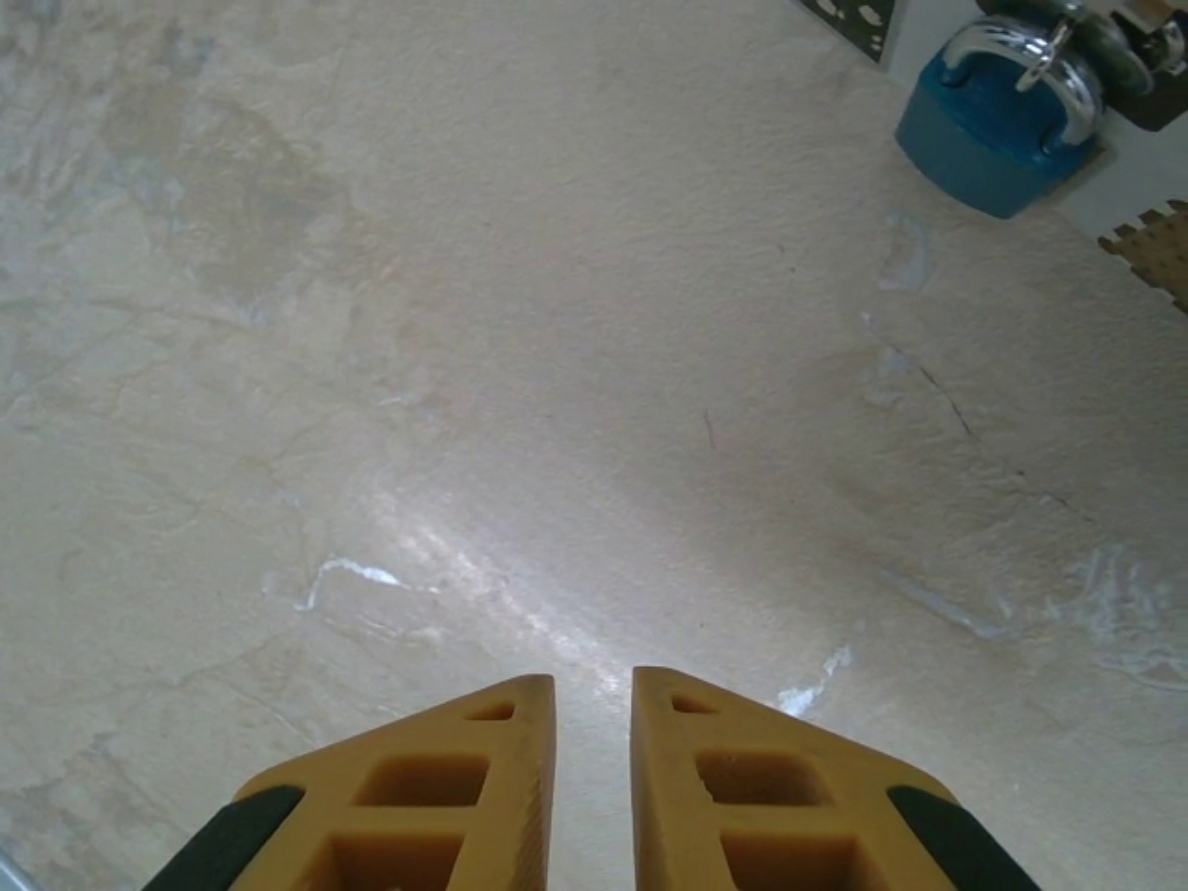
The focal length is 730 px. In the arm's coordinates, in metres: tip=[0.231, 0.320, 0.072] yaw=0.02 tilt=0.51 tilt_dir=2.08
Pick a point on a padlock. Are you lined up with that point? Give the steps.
Padlock: pixel (984, 145)
Going straight down, the gripper lands at: (670, 597)
Error right in the image: about 0.050 m
Error up in the image: about 0.075 m
Image right, in the arm's axes = (cos(yaw), sin(yaw)) = (cos(0.02), sin(0.02)) = (1.000, 0.020)
Image up, in the arm's axes = (-sin(yaw), cos(yaw)) = (-0.020, 1.000)
Move = error right * image right + error up * image up = 0.050 * (1.000, 0.020) + 0.075 * (-0.020, 1.000) = (0.049, 0.076) m
Target = tip + move = (0.231, 0.320) + (0.049, 0.076) = (0.280, 0.396) m
Distance to move = sqrt(0.049^2 + 0.076^2) = 0.090 m
Lined up (within 0.02 m)? 0.090 >= 0.02, so no
